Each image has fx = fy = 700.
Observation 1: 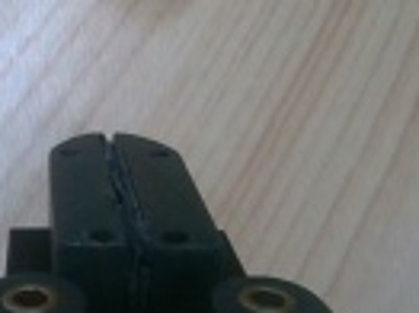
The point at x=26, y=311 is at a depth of 7.0 centimeters.
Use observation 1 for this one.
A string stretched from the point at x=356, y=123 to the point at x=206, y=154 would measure 2.9 centimeters.
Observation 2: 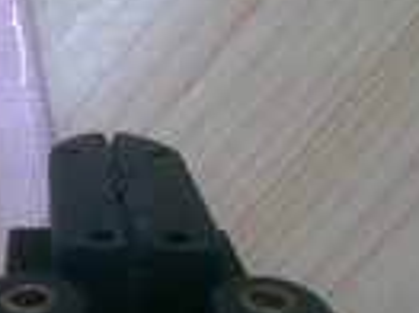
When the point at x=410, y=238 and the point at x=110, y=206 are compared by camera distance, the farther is the point at x=410, y=238.
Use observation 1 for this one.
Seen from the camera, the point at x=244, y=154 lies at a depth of 12.6 centimeters.
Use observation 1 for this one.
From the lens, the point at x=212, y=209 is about 12.1 centimeters away.
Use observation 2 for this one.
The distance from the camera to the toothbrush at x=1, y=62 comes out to 12.3 centimeters.
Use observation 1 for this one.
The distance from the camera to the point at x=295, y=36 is 13.7 centimeters.
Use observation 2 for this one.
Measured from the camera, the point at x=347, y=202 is 13.5 centimeters away.
